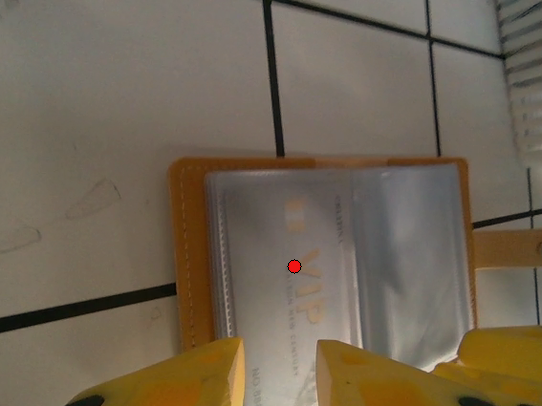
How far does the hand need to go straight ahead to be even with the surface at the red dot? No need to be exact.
roughly 4 cm
